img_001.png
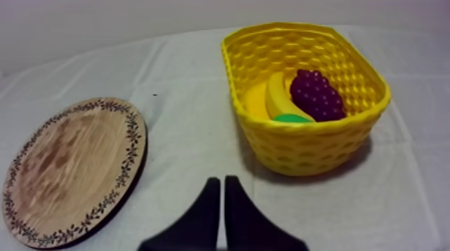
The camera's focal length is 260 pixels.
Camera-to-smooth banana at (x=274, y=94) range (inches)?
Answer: 14.4
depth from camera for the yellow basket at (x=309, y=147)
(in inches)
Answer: 9.6
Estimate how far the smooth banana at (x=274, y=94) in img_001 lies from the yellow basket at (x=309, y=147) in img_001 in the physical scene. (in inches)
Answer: 5.5
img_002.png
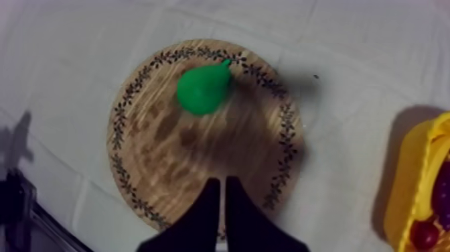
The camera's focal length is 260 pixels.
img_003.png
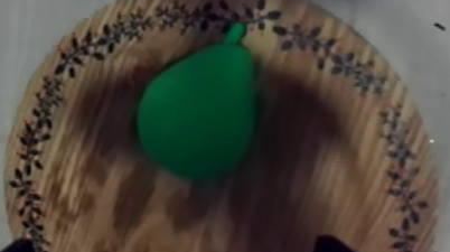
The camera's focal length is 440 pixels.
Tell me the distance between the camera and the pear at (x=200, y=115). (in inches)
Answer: 9.2
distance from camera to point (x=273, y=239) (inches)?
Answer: 11.2
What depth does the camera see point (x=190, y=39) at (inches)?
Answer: 10.6
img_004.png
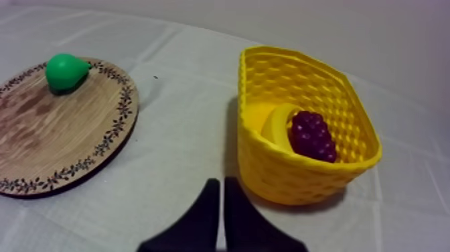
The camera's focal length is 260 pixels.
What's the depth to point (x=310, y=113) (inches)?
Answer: 15.0
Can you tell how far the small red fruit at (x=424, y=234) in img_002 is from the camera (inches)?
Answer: 11.3
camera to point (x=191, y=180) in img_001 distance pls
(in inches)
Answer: 12.6
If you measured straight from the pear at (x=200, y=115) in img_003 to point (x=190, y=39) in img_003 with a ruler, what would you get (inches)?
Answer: 2.4
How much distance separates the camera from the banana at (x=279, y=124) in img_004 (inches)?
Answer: 14.6
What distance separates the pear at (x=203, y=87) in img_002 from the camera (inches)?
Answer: 13.2
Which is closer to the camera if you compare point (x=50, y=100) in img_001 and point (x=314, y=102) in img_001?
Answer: point (x=314, y=102) in img_001
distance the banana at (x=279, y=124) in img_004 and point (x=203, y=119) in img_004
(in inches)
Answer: 4.4
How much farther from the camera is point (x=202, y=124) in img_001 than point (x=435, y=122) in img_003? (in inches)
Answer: 5.0
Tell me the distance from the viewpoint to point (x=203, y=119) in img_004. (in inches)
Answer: 15.5
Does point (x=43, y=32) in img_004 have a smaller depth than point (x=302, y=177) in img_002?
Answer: no
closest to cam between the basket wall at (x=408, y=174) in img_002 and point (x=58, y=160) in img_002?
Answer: basket wall at (x=408, y=174) in img_002
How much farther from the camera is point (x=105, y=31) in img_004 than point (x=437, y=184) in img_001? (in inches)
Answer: 10.7
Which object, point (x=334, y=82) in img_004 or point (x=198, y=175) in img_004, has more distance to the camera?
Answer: point (x=334, y=82) in img_004
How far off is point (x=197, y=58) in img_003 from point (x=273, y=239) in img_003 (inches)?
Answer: 5.1
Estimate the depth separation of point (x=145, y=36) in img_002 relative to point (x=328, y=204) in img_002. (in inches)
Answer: 2.4
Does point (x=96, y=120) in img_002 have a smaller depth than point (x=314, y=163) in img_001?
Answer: no
